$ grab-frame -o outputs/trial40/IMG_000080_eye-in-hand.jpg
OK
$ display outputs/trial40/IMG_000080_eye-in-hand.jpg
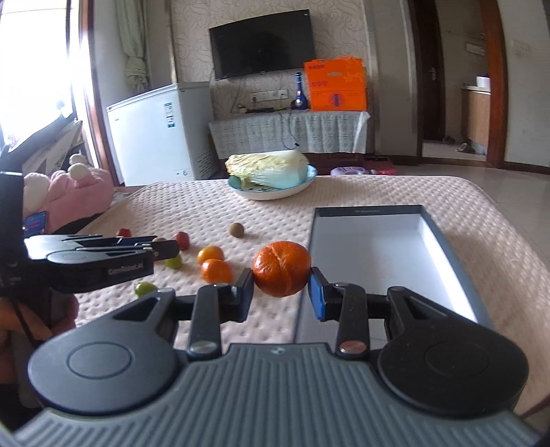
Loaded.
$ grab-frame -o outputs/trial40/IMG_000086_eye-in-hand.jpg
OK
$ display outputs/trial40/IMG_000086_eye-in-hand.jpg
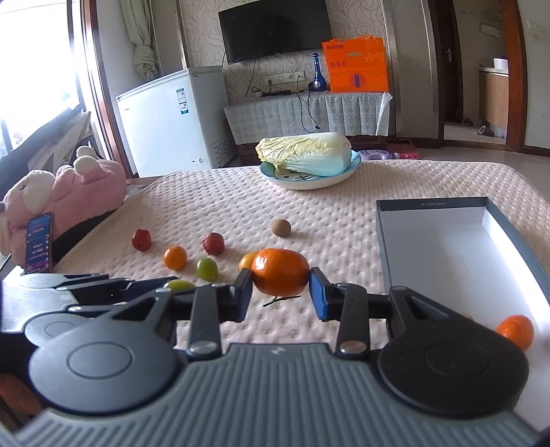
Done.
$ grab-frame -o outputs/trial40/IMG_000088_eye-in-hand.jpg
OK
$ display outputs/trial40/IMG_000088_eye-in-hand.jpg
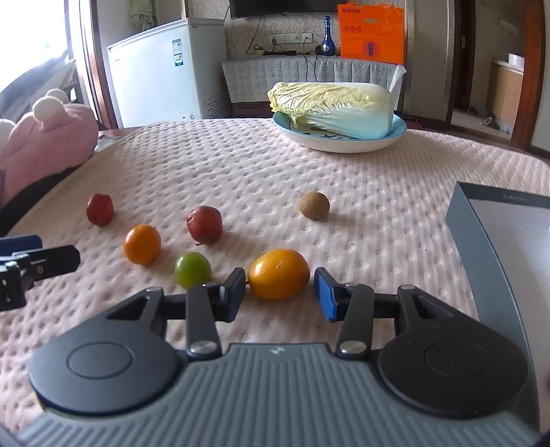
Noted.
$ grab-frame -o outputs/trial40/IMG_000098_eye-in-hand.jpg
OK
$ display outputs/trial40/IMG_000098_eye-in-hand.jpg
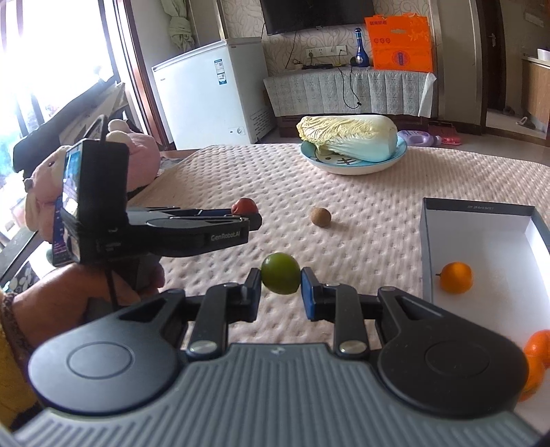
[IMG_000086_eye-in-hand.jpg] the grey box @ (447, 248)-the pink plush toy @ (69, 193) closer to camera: grey box
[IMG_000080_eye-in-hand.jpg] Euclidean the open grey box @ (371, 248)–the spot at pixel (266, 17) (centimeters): 218.1
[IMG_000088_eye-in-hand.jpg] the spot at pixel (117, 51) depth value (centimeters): 137.5
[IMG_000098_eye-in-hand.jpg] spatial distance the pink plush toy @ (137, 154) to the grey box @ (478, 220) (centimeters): 62.0
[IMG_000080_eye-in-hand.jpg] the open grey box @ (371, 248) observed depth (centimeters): 33.6
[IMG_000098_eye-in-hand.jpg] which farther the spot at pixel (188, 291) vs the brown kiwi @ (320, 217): brown kiwi @ (320, 217)
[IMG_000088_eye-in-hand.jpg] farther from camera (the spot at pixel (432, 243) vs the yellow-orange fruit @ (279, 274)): spot at pixel (432, 243)
